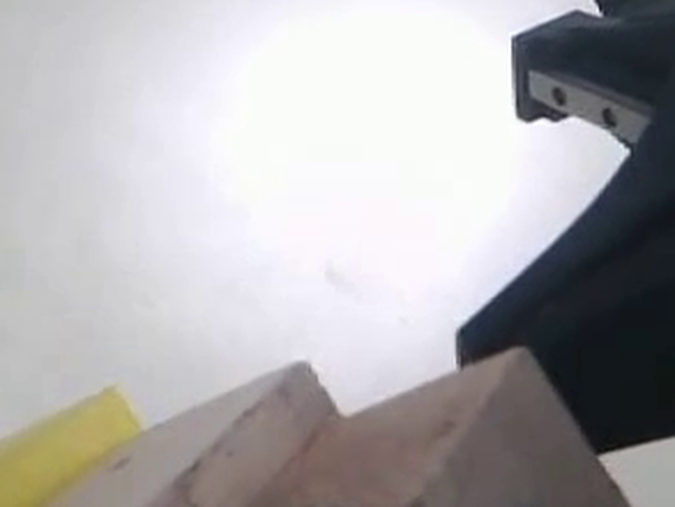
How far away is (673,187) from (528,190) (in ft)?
1.600

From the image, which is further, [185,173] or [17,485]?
[185,173]

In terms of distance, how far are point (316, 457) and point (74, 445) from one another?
0.188 ft

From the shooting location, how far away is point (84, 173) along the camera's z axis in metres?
0.422

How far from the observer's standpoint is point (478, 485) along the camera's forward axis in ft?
0.433

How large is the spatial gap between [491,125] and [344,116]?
140 millimetres

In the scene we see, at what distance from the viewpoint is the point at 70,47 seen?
0.444 meters

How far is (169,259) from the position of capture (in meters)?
0.437

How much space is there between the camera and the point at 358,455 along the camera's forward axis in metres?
0.152

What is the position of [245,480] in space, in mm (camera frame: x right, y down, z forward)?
(-13, 32, 158)

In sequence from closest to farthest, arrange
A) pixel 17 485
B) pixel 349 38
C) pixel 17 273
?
pixel 17 485
pixel 17 273
pixel 349 38

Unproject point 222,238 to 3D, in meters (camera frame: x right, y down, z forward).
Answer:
(-0.047, -0.006, 0.463)

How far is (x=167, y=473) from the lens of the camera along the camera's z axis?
0.155m

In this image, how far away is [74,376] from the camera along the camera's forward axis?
15.03 inches

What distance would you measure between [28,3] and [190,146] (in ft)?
0.275

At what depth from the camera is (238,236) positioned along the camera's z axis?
1.545 ft

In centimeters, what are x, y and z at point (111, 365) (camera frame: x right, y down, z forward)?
(-7.9, 3.9, 39.5)

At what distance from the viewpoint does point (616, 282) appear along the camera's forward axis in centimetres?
19.1

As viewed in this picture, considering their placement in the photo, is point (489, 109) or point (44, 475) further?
point (489, 109)

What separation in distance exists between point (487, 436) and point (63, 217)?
0.295 m

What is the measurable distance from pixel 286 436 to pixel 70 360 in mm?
231

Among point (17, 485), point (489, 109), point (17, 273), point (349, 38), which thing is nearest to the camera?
point (17, 485)

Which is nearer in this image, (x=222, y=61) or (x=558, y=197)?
(x=222, y=61)
